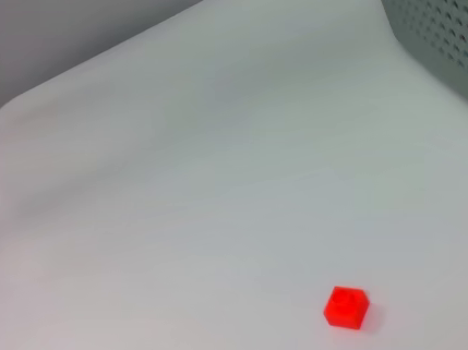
What depth would a depth sensor at the camera report for the red block at (x=346, y=308) in inches?
Answer: around 12 in
Planning a pinch grasp: is the red block at (x=346, y=308) narrower than the 0.3 in finger gap? (yes/no)
Answer: no
